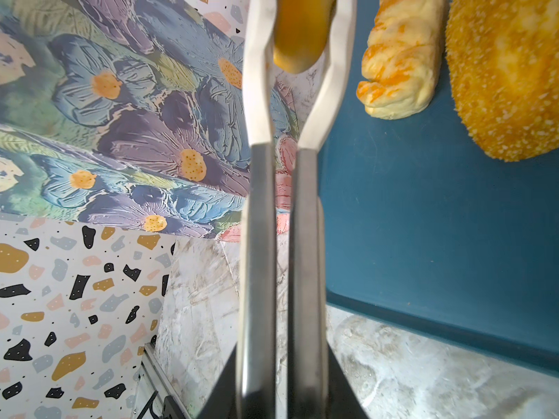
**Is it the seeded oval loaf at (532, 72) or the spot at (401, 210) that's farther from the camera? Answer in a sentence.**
It would be the spot at (401, 210).

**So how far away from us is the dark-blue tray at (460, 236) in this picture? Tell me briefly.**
Somewhere near 16.9 centimeters.

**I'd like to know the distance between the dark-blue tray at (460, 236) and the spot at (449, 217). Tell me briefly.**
Best guess: 1.5 centimeters.

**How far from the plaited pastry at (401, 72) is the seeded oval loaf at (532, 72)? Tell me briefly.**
Roughly 7.7 centimeters in a straight line.

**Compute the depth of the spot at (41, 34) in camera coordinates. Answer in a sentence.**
The depth is 14.2 centimeters.

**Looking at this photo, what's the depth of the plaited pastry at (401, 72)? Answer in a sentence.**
The camera is 18.2 centimeters from the plaited pastry at (401, 72).

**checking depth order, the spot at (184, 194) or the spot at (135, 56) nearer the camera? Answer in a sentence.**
I'd say the spot at (135, 56).

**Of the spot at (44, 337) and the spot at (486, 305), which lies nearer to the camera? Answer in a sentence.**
The spot at (486, 305) sits closer.

